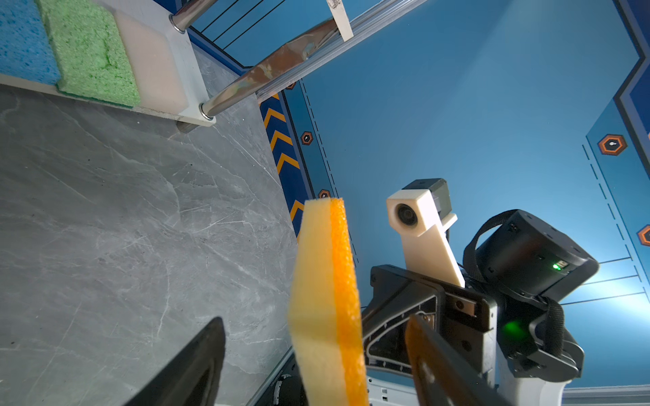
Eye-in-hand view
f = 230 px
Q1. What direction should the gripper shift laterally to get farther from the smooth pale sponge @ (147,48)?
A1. right

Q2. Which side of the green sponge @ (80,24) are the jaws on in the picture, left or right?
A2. right

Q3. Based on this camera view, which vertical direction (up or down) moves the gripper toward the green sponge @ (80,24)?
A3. up

